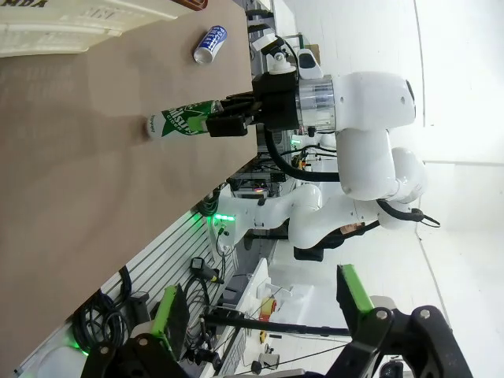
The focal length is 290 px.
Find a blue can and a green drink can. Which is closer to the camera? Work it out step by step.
Blue can: pixel (210, 45), depth ≈ 62.1 cm
Green drink can: pixel (186, 120), depth ≈ 44.3 cm
Depths: 44.3 < 62.1
Closer: green drink can
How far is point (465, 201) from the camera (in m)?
3.58
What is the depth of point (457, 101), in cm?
324.8
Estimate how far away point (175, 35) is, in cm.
54.6
